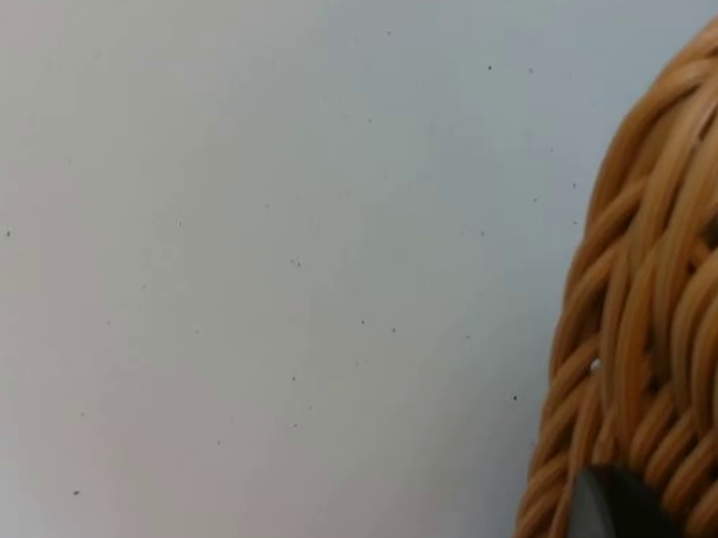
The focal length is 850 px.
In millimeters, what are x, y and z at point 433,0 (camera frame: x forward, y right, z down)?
(314, 27, -98)

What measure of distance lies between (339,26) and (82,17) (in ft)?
0.29

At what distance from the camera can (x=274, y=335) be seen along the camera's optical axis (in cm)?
27.0

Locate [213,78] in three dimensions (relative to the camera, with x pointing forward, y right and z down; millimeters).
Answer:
(256, -44, -57)

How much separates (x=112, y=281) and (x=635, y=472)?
16.2 centimetres

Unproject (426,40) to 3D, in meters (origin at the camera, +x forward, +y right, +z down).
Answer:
(0.312, 0.025, -0.083)

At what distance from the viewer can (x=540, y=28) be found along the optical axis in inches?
13.97

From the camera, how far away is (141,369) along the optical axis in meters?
0.24

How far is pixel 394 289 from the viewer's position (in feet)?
0.99

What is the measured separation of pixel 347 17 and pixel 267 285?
9.6 centimetres

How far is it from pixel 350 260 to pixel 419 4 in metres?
0.10

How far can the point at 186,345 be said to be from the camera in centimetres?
25.1

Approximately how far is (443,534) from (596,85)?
0.675 ft

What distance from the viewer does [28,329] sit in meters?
0.22

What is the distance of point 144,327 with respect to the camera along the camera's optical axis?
0.24 m

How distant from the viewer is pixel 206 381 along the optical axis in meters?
0.26

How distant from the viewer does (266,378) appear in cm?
26.9

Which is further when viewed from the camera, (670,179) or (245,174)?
(245,174)

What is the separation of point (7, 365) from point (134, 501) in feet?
0.18

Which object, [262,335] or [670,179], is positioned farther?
[262,335]
